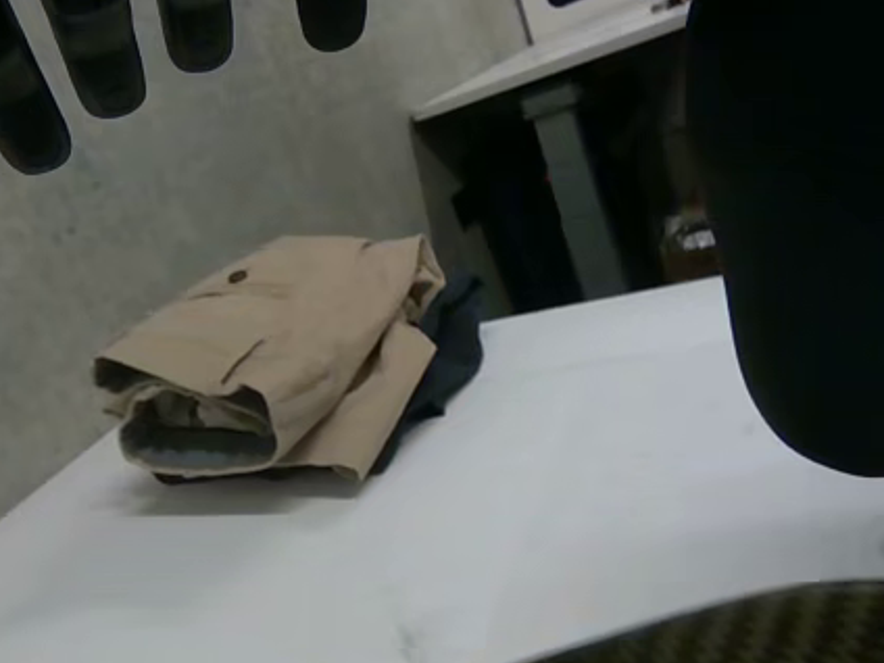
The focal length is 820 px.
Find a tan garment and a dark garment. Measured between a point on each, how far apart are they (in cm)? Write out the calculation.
Tan garment: at (290, 359), depth ≈ 53.5 cm
Dark garment: at (451, 322), depth ≈ 65.1 cm
Difference in the image plane ≈ 12.2 cm
Depth difference = 65.1 - 53.5 = 11.6 cm
Total distance = sqrt(difference in the image plane^2 + depth difference^2) = sqrt(12.2^2 + 11.6^2) = 16.8 cm
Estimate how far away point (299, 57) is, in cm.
138.0
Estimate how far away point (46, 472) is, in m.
0.824
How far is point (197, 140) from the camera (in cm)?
111.2
